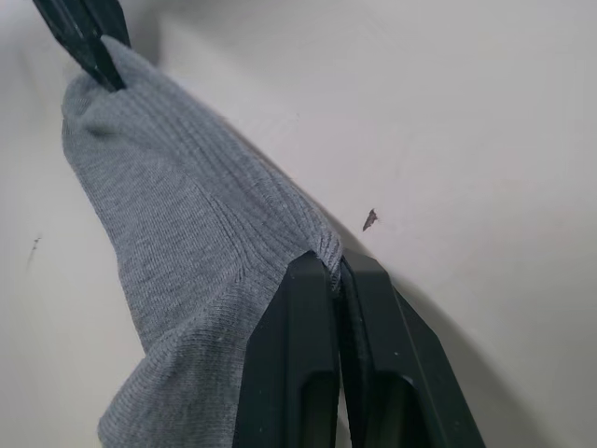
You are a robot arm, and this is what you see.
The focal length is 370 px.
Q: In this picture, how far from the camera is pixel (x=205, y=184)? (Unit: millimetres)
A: Estimated at 121 mm.
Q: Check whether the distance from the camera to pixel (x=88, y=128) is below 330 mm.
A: Yes
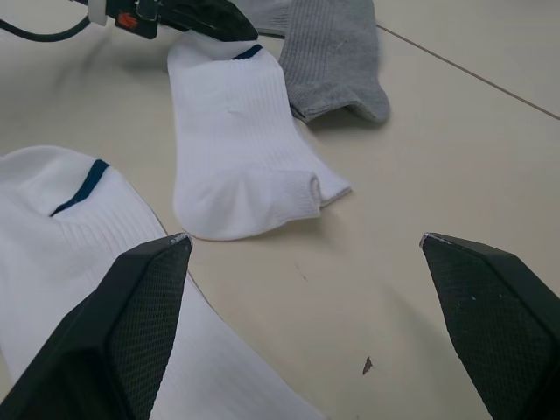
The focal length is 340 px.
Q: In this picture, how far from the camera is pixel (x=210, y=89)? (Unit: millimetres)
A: Estimated at 250 mm.
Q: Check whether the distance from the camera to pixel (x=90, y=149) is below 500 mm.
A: Yes
